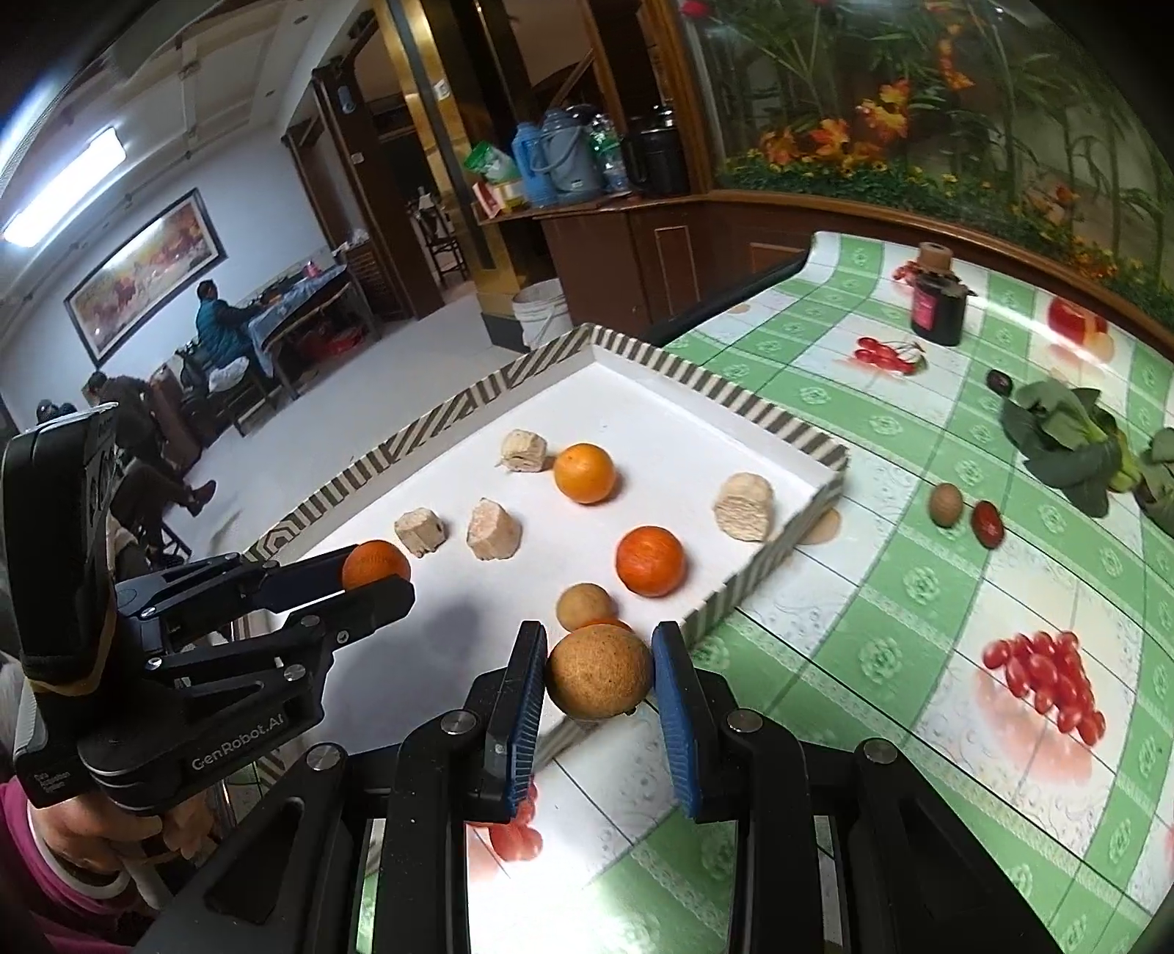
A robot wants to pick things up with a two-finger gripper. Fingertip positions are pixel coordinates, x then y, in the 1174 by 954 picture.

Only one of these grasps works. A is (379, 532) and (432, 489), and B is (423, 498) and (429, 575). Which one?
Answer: B

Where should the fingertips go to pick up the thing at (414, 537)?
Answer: [[394, 558], [453, 511]]

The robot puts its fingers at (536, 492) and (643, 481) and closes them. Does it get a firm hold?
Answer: Yes

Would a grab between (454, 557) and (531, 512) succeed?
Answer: Yes

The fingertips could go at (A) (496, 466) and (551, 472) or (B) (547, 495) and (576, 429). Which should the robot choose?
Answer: A

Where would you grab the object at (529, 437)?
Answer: [[512, 495], [544, 432]]

